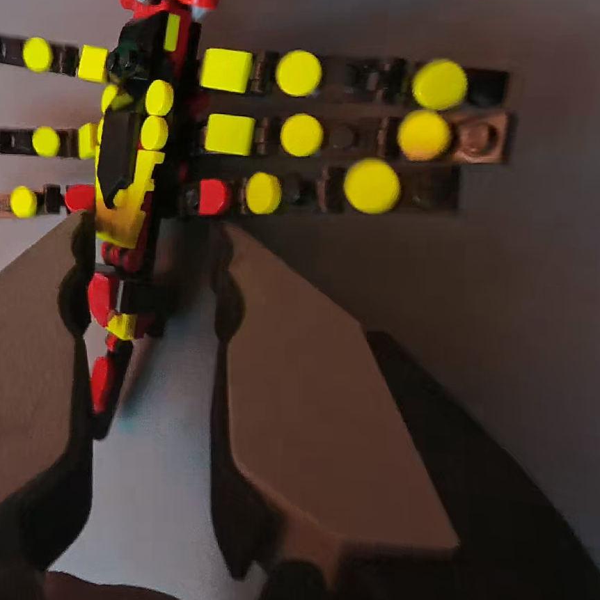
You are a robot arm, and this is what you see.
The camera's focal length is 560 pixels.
<question>what depth is the spot at 460,357 at
[1] 28 cm
[2] 14 cm</question>
<answer>[2] 14 cm</answer>
<question>Distance of the spot at 484,197 from the lens?
[1] 104 cm
[2] 14 cm
[3] 53 cm
[4] 27 cm</question>
<answer>[2] 14 cm</answer>
<question>The spot at 392,238 vs the spot at 424,474: how much deeper into the scene is the first?
[1] 12 cm
[2] 21 cm
[3] 4 cm
[4] 6 cm</question>
<answer>[4] 6 cm</answer>
<question>distance camera the spot at 546,463
[1] 7 cm
[2] 9 cm
[3] 13 cm</question>
<answer>[3] 13 cm</answer>
<question>what is distance of the spot at 404,124 to the camera
[1] 21 cm
[2] 11 cm</question>
<answer>[2] 11 cm</answer>
<question>Give me the depth of the spot at 505,254.
[1] 14 cm
[2] 41 cm
[3] 29 cm
[4] 20 cm</question>
<answer>[1] 14 cm</answer>
<question>What is the direct line distance between the spot at 424,474 and the spot at 460,357?
[1] 15 cm
[2] 6 cm
[3] 9 cm</question>
<answer>[2] 6 cm</answer>
